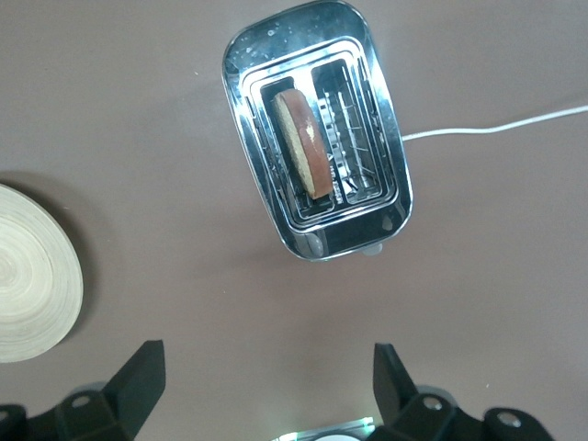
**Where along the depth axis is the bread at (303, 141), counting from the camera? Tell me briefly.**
Looking through the camera, the bread at (303, 141) is about 12.0 inches away.

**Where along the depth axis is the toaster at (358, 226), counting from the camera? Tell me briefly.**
Looking through the camera, the toaster at (358, 226) is about 14.8 inches away.

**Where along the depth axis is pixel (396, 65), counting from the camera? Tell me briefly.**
Looking through the camera, pixel (396, 65) is about 20.0 inches away.

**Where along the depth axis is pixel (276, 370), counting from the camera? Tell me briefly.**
Looking through the camera, pixel (276, 370) is about 24.6 inches away.

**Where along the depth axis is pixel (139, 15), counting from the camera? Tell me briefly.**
Looking through the camera, pixel (139, 15) is about 19.3 inches away.

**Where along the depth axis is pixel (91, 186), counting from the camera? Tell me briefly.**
Looking through the camera, pixel (91, 186) is about 21.6 inches away.

